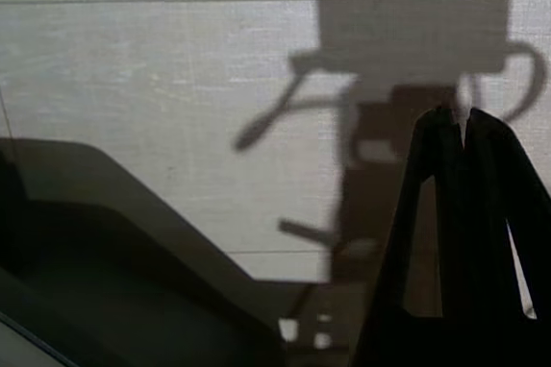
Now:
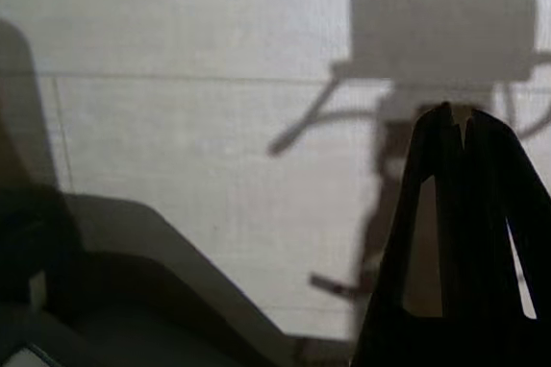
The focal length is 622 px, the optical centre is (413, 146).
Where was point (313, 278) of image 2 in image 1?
[283, 223]
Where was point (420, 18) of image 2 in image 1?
out of view
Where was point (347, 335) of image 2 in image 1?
[324, 279]
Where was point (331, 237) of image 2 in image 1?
[298, 172]
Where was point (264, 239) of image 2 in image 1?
[226, 178]
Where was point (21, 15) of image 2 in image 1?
out of view
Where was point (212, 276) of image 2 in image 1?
[173, 222]
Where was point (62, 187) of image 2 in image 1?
out of view
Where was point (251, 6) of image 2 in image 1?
out of view
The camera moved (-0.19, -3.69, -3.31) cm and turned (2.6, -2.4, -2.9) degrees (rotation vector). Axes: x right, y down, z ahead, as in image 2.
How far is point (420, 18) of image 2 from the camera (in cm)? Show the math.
Match in image 1: out of view, so can't triangulate
Estimated depth: about 43.6 cm
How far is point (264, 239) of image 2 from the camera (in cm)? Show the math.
Match in image 1: (226, 178)
Lens distortion: small
Without the rotation = (226, 178) rotated by (-2.6, 2.4, 2.9) degrees = (251, 197)
Shift in y = 197 - 239 = -42 px
Pixels from centre = 197 - 146 = 51 px
Depth = (focal length * move down - pixels from centre * move ahead) / shift = (622 * (-3.69) - 51 * (-3.31)) / (-42) = (-2295.18 - (-168.81)) / (-42) = -2126.37 / (-42) = 50.6 cm
